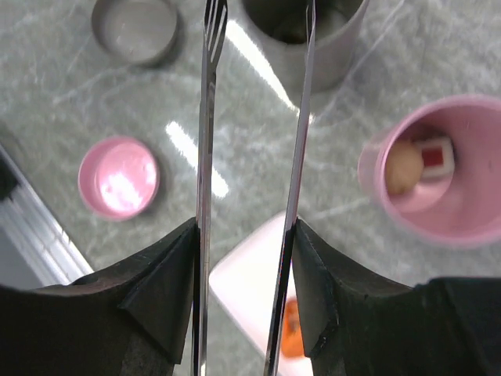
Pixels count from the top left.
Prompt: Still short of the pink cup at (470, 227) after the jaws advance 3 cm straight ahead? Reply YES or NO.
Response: YES

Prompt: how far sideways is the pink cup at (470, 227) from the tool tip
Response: 17.4 cm to the right

